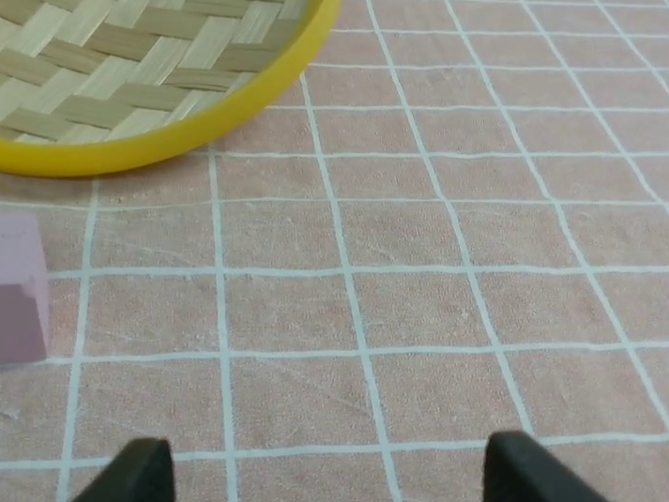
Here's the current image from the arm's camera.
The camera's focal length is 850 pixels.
Need the farther of point <235, 467> and point <604, 386> from the camera. Reply in plain English. Answer: Point <604, 386> is further.
Which one is more distant from the lens: point <61, 175> or point <421, 349>? Reply in plain English. Answer: The farther one is point <61, 175>.
Give the depth of point <538, 297> relative to the camera. Reply in plain English. Answer: I'd say 31.9 cm.
Where along the depth axis is point <645, 332>, counting from the camera? Reply in plain English. Answer: Roughly 31.0 cm from the viewpoint.
Tell me the distance between the camera and point <206, 245>. Reply in plain English. Answer: Somewhere near 32.0 cm.
